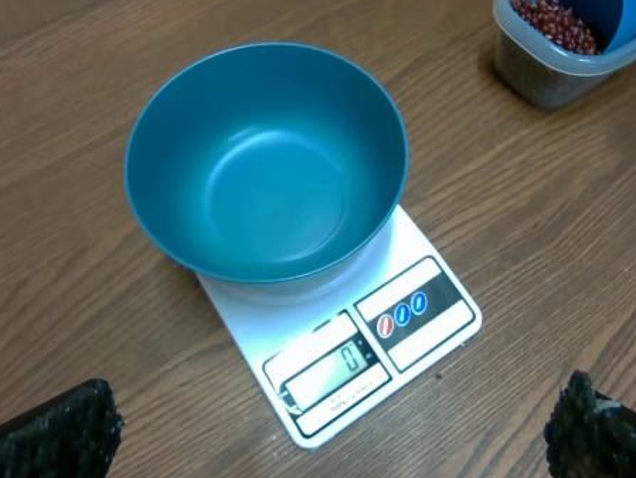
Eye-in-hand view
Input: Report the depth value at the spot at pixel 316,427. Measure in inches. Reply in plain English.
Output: From the viewpoint of this photo, the spot at pixel 316,427 is 11.4 inches away.
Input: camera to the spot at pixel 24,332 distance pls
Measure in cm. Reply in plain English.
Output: The camera is separated from the spot at pixel 24,332 by 34.1 centimetres.
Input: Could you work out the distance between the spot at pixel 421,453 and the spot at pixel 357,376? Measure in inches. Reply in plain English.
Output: The distance separating the spot at pixel 421,453 and the spot at pixel 357,376 is roughly 2.5 inches.
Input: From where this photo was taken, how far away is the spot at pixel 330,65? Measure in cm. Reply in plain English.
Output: Along the camera's viewing axis, the spot at pixel 330,65 is 30.6 centimetres out.
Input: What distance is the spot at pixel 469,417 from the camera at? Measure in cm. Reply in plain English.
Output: From the viewpoint of this photo, the spot at pixel 469,417 is 30.0 centimetres away.
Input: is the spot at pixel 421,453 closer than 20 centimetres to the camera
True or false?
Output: false
